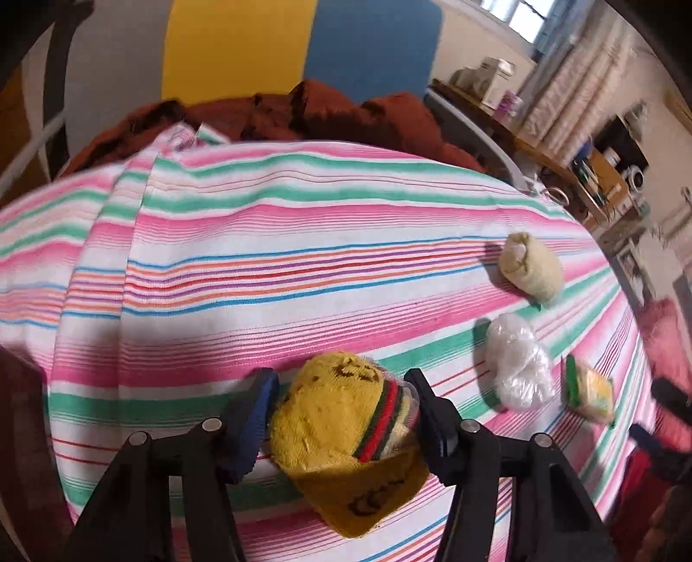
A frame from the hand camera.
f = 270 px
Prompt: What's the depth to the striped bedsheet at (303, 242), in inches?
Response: 6.6 in

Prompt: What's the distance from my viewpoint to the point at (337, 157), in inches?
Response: 8.7 in

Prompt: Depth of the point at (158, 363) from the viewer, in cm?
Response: 10.7 cm

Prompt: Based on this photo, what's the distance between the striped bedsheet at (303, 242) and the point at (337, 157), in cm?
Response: 11.2 cm

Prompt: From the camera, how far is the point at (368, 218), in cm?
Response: 19.3 cm

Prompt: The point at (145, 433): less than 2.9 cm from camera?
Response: no

